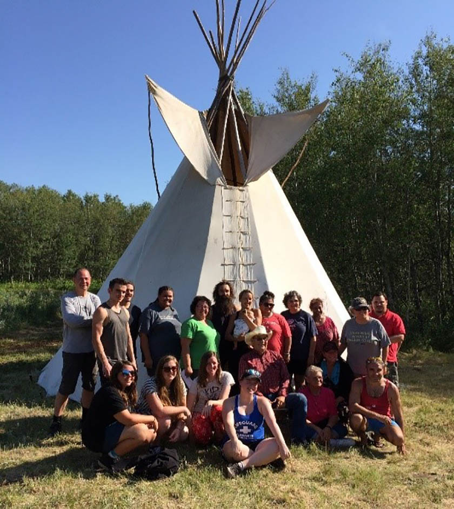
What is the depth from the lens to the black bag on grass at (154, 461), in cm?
306.8
